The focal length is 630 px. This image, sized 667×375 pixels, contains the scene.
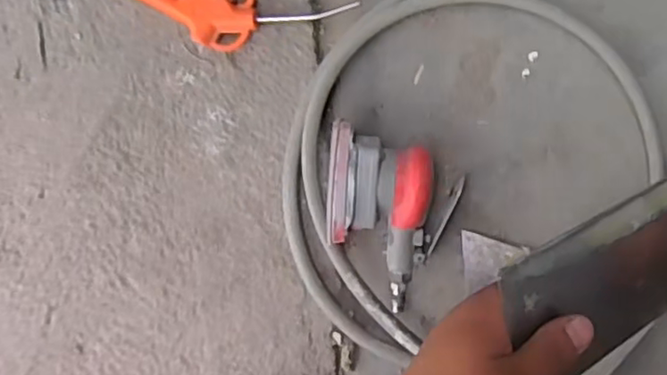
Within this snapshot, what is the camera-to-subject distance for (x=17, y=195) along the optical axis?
2.199 feet

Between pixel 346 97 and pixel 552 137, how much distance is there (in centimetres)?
19.4

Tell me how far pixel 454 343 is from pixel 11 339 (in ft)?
1.724

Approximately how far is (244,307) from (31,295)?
216 mm

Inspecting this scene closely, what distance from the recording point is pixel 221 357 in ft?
2.038

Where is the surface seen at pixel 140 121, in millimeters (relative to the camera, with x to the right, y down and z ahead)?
(-182, -64, 635)

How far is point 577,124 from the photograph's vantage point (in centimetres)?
52.4

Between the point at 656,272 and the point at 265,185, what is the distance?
355 mm

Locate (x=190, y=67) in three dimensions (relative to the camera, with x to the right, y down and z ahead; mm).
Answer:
(-133, -115, 618)

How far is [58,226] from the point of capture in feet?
2.170

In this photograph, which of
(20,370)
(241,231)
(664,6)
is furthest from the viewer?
(20,370)

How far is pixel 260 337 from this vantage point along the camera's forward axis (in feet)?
2.014

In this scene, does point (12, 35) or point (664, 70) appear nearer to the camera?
point (664, 70)

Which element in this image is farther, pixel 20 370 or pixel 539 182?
pixel 20 370

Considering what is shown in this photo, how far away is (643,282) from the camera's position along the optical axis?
15.08 inches

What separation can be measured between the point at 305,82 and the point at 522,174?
8.63 inches

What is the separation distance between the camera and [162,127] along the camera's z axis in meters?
0.630

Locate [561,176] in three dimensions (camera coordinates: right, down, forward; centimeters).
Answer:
(20.1, -0.9, 53.1)

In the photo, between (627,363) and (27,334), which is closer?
(627,363)

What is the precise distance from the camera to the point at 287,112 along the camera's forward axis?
1.971 ft

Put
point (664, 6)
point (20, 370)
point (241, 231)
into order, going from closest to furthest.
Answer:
point (664, 6), point (241, 231), point (20, 370)

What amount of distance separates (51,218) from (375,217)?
13.25 inches

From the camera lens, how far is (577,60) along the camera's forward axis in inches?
20.50
